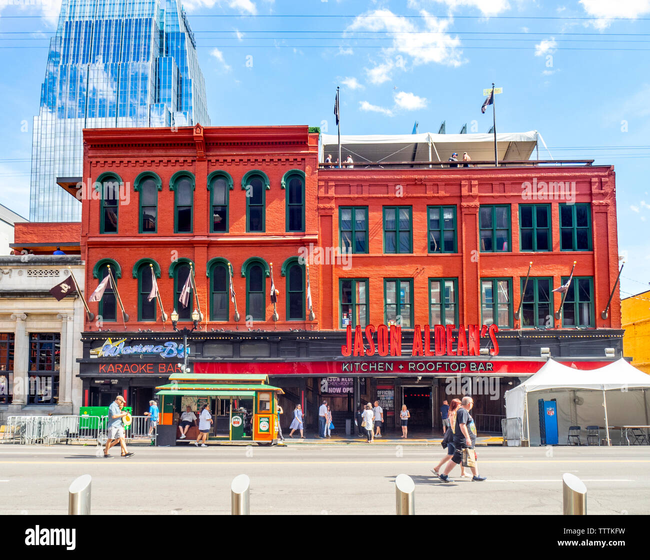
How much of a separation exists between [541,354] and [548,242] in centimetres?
553

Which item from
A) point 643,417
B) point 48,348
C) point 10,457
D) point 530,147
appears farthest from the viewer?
point 530,147

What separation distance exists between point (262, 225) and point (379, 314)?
23.5 feet

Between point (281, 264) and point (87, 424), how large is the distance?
11334 mm

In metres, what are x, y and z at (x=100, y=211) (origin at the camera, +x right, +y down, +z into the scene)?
(-11.08, -3.40, 32.97)

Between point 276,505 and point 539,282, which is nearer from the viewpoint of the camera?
point 276,505

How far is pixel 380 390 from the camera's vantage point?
34.4 m

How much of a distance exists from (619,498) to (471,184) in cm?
2285

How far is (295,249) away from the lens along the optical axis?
106 ft

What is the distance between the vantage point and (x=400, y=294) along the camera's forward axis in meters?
32.3

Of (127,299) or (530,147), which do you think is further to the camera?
(530,147)

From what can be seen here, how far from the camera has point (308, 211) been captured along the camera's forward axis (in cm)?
3241

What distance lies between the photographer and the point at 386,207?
108 ft

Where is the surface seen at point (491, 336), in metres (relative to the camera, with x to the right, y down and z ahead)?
(7.53, 2.56, 30.11)

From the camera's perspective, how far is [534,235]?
1284 inches

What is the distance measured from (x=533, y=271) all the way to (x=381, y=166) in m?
9.40

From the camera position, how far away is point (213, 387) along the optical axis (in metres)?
25.5

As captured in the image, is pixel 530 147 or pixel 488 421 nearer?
pixel 488 421

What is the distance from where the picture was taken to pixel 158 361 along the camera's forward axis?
31.3m

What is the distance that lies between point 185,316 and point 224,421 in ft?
23.6

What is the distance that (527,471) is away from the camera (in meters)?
15.6

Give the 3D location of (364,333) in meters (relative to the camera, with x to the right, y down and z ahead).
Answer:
(1.86, 2.53, 31.64)

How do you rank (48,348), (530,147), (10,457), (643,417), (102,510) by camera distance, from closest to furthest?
(102,510) → (10,457) → (643,417) → (48,348) → (530,147)
